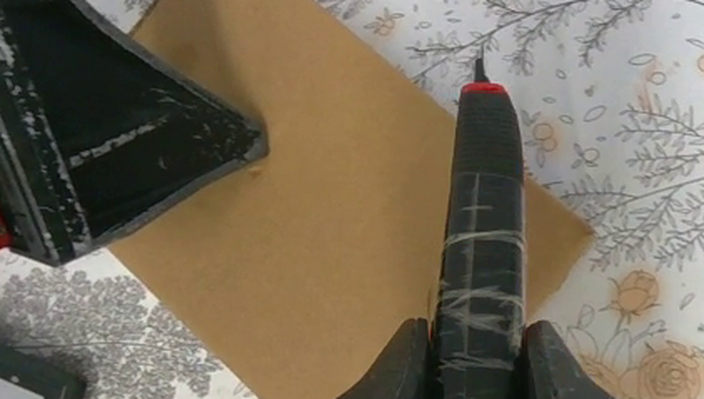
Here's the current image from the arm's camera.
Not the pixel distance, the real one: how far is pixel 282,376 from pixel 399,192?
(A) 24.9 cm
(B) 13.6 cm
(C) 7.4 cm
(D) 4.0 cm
(C)
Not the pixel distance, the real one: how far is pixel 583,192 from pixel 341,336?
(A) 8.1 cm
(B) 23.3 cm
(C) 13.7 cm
(C)
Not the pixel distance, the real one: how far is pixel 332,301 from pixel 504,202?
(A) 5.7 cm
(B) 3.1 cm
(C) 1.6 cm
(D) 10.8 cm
(D)
